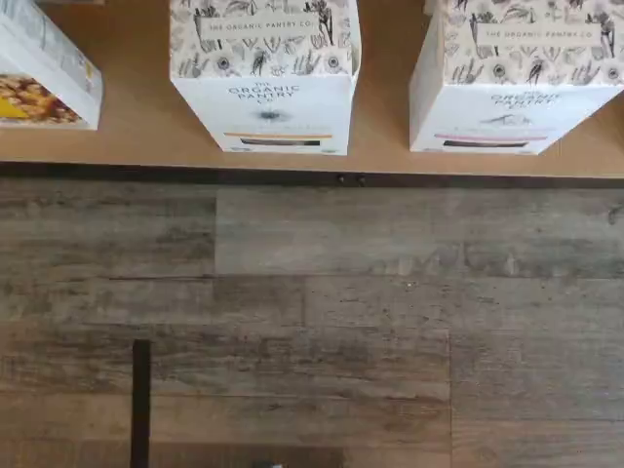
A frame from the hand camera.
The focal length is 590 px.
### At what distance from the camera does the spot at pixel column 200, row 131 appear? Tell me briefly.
Its depth is about 56.8 centimeters.

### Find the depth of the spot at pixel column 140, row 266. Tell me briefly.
The spot at pixel column 140, row 266 sits about 62.8 centimeters away.

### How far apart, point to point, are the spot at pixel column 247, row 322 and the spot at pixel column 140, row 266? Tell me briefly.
The distance is about 12.9 centimeters.

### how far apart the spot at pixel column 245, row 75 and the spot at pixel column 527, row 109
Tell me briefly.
My estimate is 20.1 centimeters.

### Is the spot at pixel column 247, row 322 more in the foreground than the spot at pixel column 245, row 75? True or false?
false

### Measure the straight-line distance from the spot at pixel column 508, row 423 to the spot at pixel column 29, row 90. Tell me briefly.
Roughly 53.3 centimeters.

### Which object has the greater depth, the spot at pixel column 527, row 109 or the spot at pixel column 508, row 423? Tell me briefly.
The farther one is the spot at pixel column 508, row 423.

